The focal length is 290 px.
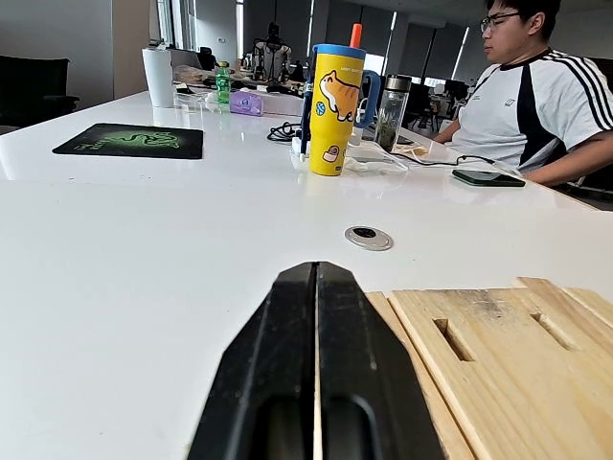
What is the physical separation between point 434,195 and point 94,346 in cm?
53.1

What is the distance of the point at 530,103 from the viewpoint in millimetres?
969

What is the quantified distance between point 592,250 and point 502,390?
38.7 cm

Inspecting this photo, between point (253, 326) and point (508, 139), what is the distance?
1270 mm

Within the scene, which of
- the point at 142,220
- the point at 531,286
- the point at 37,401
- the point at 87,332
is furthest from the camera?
the point at 142,220

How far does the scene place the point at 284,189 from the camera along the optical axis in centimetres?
47.4

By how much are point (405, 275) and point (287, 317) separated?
24.9cm

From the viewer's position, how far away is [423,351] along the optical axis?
7.18 inches

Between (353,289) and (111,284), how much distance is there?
0.764ft

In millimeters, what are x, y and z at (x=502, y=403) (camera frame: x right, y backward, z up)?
(101, -155, -82)

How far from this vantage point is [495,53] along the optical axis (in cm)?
102.6

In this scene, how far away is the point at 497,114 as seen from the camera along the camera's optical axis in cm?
104.9

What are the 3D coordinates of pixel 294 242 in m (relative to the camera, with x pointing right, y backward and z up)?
(-0.021, -0.327, 0.009)

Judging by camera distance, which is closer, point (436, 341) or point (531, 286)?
point (436, 341)

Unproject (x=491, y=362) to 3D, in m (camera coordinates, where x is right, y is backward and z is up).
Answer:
(0.110, -0.179, -0.069)

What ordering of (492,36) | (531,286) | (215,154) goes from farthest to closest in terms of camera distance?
(492,36), (215,154), (531,286)

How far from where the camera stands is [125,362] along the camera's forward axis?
177 mm

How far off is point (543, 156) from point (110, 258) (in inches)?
49.75

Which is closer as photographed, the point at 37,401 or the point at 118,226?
the point at 37,401

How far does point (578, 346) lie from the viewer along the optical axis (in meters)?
0.200

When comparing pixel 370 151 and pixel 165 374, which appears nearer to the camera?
pixel 165 374

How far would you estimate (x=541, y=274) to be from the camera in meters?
0.333

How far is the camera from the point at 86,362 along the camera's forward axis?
174 millimetres
